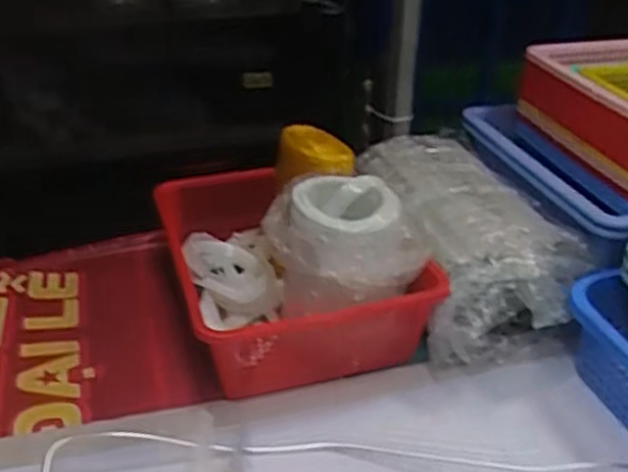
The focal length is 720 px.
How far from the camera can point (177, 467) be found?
0.686 metres

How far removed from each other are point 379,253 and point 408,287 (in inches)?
3.17

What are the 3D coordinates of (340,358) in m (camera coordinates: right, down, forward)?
(0.030, 0.138, 0.812)

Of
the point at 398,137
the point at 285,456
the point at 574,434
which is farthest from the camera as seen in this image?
the point at 398,137

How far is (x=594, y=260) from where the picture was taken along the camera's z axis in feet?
2.729

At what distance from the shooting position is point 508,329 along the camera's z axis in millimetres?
855

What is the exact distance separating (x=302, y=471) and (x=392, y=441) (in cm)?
9.5

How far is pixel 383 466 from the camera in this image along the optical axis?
27.31 inches

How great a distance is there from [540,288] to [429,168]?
0.311m

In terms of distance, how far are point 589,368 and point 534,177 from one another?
20.42 inches

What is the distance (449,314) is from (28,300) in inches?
21.34

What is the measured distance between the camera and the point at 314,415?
0.761 m

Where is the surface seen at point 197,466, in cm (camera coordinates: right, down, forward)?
(-11.2, 22.2, 68.7)

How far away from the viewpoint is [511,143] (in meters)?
1.189

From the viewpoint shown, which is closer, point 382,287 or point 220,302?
point 382,287

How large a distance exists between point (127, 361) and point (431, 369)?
353 mm

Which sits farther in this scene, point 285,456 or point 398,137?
point 398,137

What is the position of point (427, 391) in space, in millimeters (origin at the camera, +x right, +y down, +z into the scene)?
(127, 174, 804)

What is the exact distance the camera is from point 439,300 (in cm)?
78.2

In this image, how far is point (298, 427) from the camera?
2.433 feet

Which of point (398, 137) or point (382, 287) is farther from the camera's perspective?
point (398, 137)

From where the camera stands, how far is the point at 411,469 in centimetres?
69.0

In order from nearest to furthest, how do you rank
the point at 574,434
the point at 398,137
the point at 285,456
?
the point at 285,456
the point at 574,434
the point at 398,137
